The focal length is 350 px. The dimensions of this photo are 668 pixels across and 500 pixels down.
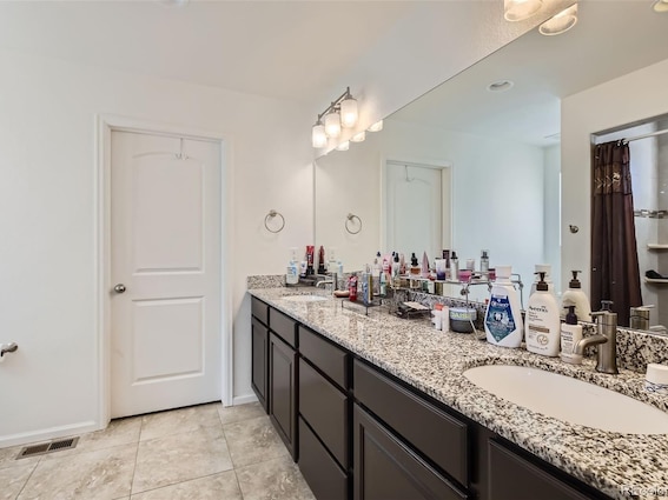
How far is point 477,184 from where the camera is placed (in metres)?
1.61

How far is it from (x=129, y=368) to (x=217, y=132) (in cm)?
179

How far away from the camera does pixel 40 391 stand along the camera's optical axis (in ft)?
6.81

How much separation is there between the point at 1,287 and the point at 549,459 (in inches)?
107

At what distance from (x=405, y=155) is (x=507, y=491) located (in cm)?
166

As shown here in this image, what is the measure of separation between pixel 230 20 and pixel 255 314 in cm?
180

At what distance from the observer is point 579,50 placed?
1122 millimetres

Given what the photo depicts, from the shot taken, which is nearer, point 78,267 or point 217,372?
point 78,267

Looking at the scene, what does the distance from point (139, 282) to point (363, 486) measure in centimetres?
200

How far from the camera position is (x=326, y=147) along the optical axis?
269cm

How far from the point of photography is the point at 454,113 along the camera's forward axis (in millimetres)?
1660

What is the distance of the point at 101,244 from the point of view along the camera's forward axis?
2.19 metres

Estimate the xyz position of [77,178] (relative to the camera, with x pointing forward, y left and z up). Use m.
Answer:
(2.14, 1.63, 0.45)

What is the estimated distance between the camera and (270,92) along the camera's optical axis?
2613 mm

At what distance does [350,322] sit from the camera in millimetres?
1520

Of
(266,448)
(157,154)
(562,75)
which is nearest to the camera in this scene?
(562,75)

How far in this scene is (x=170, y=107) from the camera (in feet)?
7.88

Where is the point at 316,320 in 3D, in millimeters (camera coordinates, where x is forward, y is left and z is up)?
(1547, 81, -314)

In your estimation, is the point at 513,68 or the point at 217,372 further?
the point at 217,372

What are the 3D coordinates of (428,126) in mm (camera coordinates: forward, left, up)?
(1804, -480, 634)

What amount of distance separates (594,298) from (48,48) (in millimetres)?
2959

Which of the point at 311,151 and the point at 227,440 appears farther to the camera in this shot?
the point at 311,151

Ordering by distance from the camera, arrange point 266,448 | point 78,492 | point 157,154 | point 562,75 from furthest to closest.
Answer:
point 157,154 > point 266,448 > point 78,492 > point 562,75
